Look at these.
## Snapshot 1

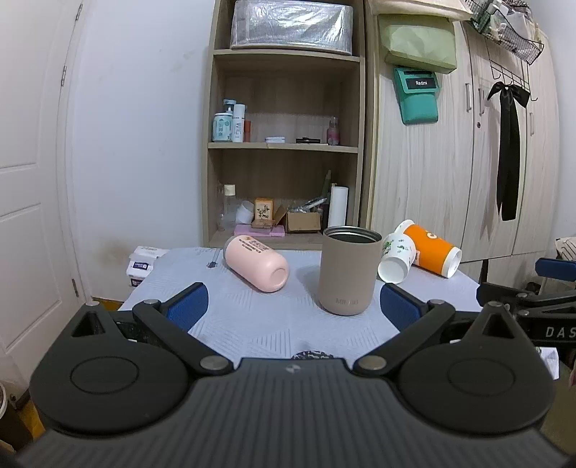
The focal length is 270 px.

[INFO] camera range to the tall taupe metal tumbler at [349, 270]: 31 centimetres.
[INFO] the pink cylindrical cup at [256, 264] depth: 38 centimetres.
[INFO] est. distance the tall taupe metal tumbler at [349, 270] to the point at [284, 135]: 84 centimetres.
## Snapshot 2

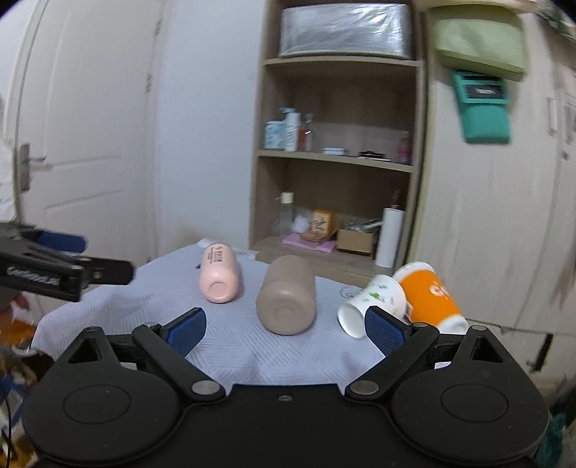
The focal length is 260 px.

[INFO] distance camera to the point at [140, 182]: 135 centimetres.
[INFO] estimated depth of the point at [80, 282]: 13 centimetres.
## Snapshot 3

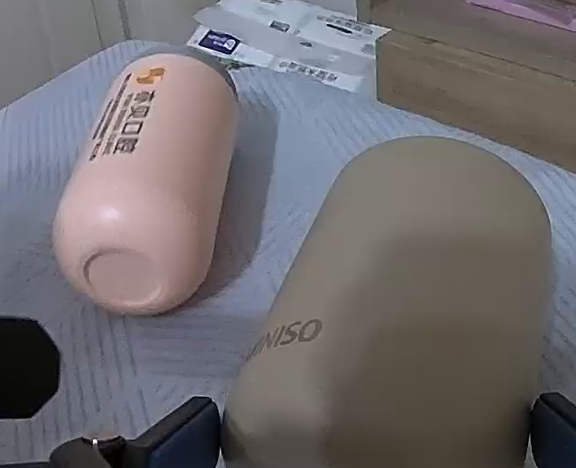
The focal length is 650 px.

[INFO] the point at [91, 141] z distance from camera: 25 centimetres.
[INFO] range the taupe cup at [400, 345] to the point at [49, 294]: 19 centimetres.
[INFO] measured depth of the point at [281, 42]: 90 centimetres.
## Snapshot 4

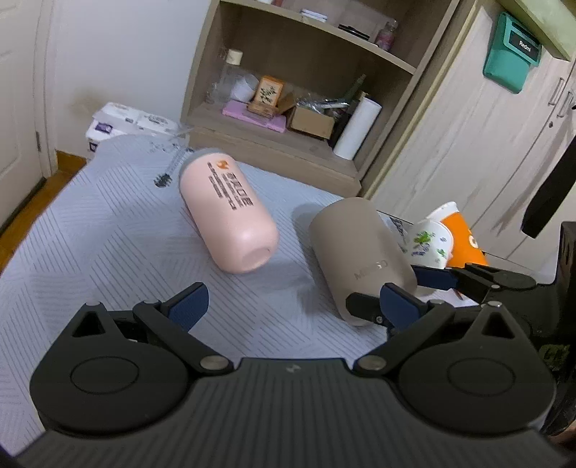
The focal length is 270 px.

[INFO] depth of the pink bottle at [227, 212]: 20 centimetres.
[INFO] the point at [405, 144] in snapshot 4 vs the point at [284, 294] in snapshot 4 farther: The point at [405, 144] in snapshot 4.
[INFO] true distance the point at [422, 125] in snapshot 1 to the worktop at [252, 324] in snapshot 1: 75 centimetres.
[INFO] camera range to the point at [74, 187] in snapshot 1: 106 centimetres.
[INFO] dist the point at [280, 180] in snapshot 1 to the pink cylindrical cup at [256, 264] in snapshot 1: 75 centimetres.
